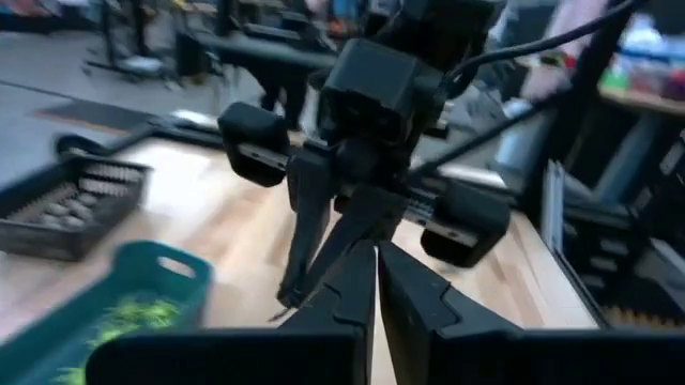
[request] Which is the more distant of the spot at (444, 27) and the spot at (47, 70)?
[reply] The spot at (47, 70).
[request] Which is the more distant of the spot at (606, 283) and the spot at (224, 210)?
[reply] The spot at (606, 283).
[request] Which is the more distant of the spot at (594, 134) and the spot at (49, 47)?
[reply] The spot at (49, 47).
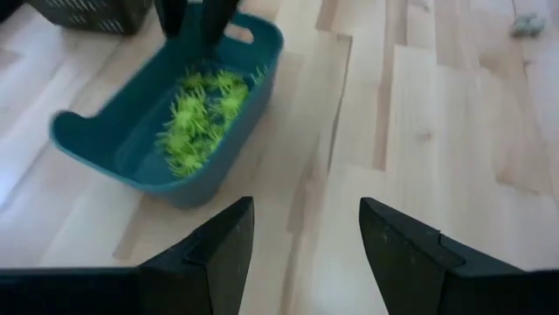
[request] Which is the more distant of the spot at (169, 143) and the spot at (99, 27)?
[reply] The spot at (99, 27).
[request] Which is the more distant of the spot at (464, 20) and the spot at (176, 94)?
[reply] The spot at (464, 20).
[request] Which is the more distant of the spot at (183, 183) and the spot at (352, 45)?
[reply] The spot at (352, 45).
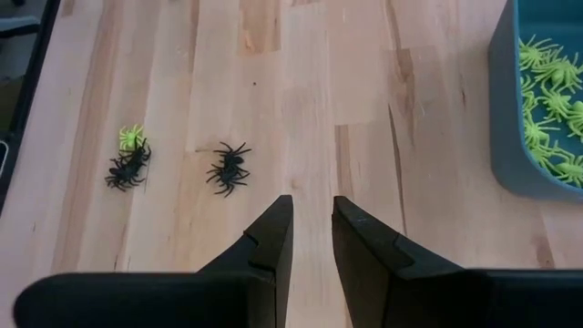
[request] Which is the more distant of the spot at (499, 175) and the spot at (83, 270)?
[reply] The spot at (83, 270).
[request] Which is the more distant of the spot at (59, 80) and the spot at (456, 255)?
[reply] The spot at (59, 80).
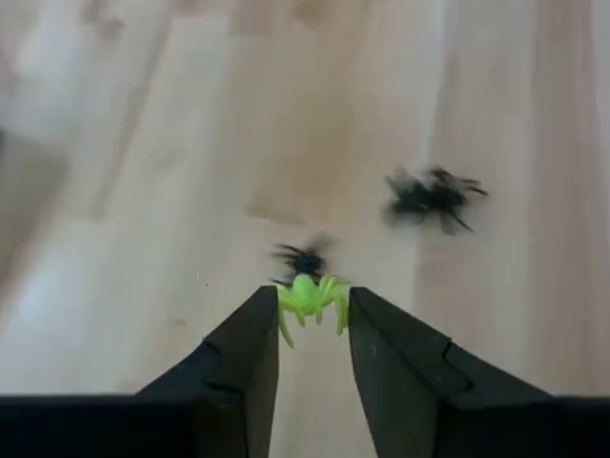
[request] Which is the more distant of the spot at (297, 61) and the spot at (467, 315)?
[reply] The spot at (297, 61).
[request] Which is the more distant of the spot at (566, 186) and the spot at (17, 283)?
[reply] The spot at (17, 283).
